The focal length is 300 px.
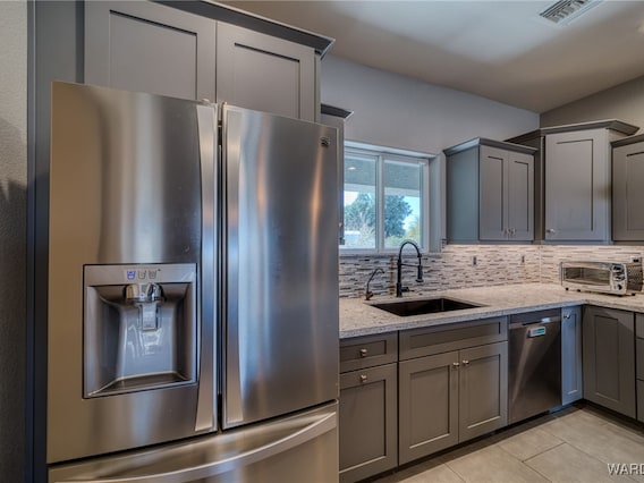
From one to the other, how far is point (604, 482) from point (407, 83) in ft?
9.55

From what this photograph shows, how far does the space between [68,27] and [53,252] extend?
86cm

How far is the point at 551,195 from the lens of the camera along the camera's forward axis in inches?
109

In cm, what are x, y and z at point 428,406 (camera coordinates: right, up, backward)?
(61, -95, -179)

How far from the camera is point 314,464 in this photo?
114 cm

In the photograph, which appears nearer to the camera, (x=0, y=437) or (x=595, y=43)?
(x=0, y=437)

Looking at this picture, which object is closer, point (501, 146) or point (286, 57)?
point (286, 57)

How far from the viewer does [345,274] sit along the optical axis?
2318mm

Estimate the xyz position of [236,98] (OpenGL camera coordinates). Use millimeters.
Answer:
(-368, 612, -1275)

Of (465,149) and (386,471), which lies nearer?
(386,471)

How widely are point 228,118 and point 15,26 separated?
0.81 meters

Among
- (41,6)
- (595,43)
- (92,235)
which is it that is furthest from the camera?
(595,43)

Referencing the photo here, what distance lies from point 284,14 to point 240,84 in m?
0.91

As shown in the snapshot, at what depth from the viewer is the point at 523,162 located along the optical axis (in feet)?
9.08

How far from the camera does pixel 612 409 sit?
2354 millimetres

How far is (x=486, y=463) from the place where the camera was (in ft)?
6.18

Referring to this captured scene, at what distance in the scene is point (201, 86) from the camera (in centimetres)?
121

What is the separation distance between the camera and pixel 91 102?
0.85m

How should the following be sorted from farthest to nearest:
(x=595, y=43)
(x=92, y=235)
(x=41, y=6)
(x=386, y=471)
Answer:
1. (x=595, y=43)
2. (x=386, y=471)
3. (x=41, y=6)
4. (x=92, y=235)

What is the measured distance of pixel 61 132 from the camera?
823mm

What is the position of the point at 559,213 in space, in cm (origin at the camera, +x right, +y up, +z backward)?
(207, 24, -275)

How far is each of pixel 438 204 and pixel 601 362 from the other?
1.69 meters

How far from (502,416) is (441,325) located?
857 mm
